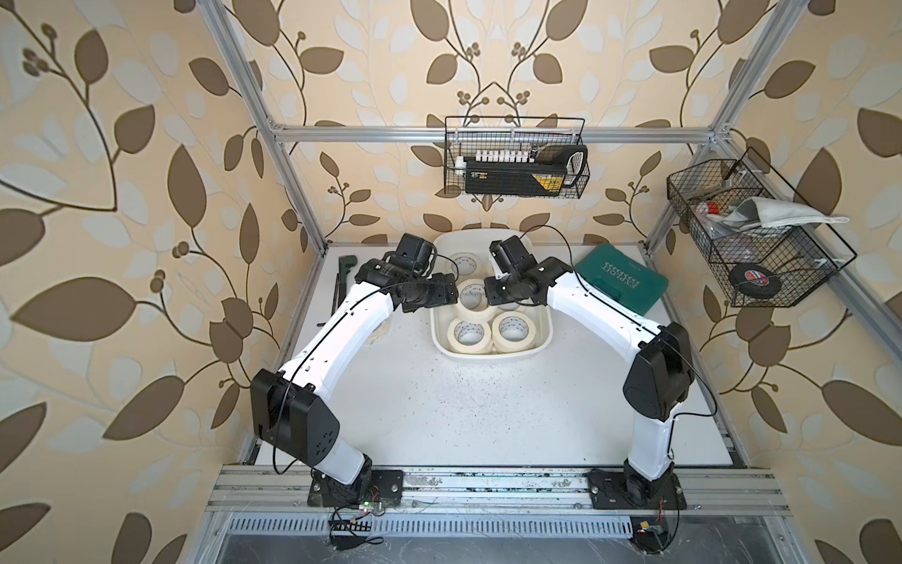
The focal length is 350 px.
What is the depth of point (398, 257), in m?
0.621
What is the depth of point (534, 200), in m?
1.133
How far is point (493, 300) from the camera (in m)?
0.784
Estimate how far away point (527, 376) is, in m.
0.929
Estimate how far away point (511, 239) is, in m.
0.686
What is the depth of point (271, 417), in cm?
46.1
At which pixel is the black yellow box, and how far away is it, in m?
(549, 172), 0.847 m
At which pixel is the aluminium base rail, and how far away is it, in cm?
(257, 486), 76.9 cm
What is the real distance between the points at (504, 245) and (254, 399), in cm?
47.4
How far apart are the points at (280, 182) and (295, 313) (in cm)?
40.8
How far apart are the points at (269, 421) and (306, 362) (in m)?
0.101
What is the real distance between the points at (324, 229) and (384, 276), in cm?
78.9
